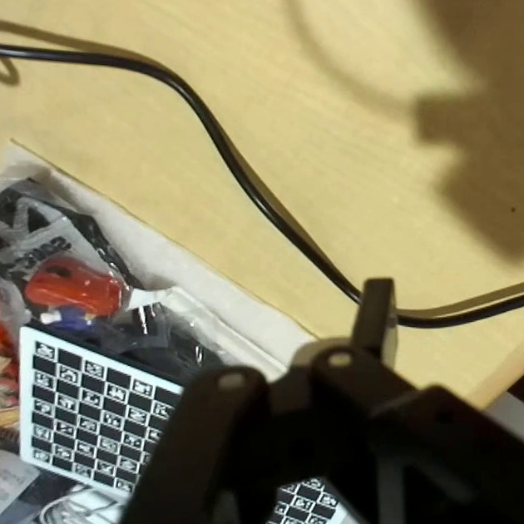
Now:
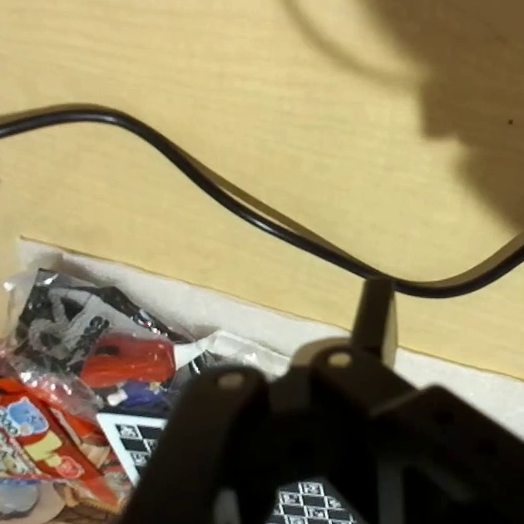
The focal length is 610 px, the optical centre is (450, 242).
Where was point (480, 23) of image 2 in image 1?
[521, 131]
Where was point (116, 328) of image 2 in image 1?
[74, 253]
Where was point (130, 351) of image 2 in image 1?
[80, 278]
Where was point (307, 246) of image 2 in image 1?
[299, 244]
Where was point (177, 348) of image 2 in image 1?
[135, 292]
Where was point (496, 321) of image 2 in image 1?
[434, 358]
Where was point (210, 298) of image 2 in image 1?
[180, 256]
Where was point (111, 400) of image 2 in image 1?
[43, 318]
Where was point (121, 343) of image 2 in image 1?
[73, 268]
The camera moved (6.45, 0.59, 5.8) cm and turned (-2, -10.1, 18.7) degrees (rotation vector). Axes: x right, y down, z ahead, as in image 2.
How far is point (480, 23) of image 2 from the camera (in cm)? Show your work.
Same point in image 1: (521, 131)
Lens distortion: small
Corrected for the turn = (521, 131) rotated by (2, 10.1, -18.7) degrees = (587, 70)
Parallax in x = 587 − 480 = 107 px
Pixels from centre = 587 − 450 = 137 px
Depth = (focal length × move right − pixels from centre × move ahead) / parallax = (610 × 6.45 − 137 × 5.8) / 107 = (3934.5 − 794.6) / 107 = 3139.9 / 107 = 29.3 cm
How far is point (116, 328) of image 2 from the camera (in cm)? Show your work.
Same point in image 1: (74, 253)
Lens distortion: small
Corrected for the turn = (74, 253) rotated by (2, 10.1, -18.7) degrees = (226, 325)
Parallax in x = 226 − 116 = 110 px
Pixels from centre = 226 − 450 = -224 px
Depth = (focal length × move right − pixels from centre × move ahead) / parallax = (610 × 6.45 − (-224) × 5.8) / 110 = (3934.5 − (-1299.2)) / 110 = 5233.7 / 110 = 47.6 cm
